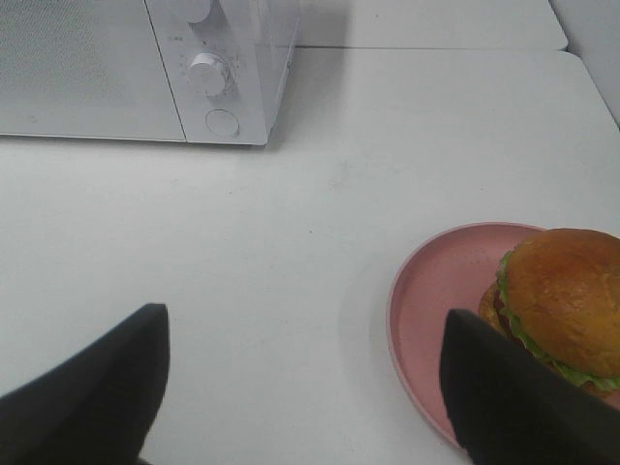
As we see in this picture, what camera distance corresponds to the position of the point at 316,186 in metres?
0.501

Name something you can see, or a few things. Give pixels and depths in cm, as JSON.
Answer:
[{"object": "burger", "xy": [568, 301], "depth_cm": 29.0}, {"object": "pink plate", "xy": [435, 292], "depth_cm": 40.1}]

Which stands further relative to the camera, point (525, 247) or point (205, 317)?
point (205, 317)

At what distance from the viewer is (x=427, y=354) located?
14.42 inches

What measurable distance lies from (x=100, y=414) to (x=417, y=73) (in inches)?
24.38

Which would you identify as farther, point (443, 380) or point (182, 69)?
point (182, 69)

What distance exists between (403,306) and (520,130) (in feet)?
0.917

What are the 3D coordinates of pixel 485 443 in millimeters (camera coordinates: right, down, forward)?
(36, 47, 99)

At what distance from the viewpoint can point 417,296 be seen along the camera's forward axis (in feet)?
1.305

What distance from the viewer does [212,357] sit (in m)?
0.379

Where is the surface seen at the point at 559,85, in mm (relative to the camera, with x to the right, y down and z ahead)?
(306, -157, 599)

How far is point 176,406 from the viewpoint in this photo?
1.169 feet

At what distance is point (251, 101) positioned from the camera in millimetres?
490

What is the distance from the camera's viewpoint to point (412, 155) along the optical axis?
52.5 centimetres

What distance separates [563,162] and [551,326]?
0.276 meters

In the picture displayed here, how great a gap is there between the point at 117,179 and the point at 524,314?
41.9 centimetres

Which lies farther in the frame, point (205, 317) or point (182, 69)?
point (182, 69)

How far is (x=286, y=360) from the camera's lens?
1.225 ft
